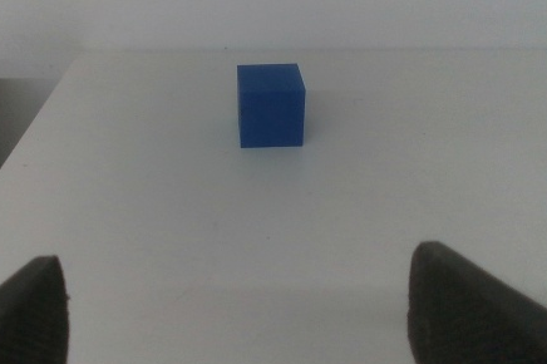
Prompt: Can the hand, opened 21 millimetres, get around the blue cube?
Response: Nope

Prompt: How far is the blue cube from me, looking through this camera? I need it in millimetres.
Response: 432 millimetres

